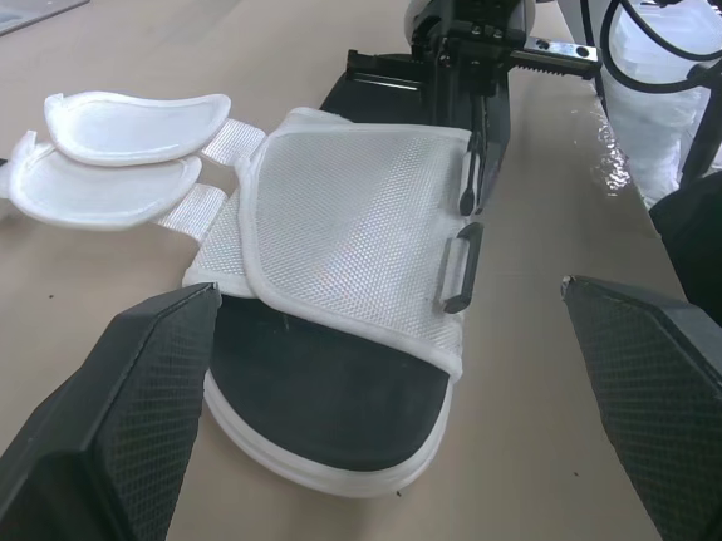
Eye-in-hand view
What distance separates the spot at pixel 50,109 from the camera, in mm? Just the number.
233
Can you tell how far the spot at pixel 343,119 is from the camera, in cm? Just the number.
26.9
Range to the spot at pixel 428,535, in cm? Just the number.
14.9
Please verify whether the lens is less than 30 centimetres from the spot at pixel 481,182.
yes
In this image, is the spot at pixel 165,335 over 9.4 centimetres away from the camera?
no
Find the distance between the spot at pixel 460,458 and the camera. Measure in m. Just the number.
0.162
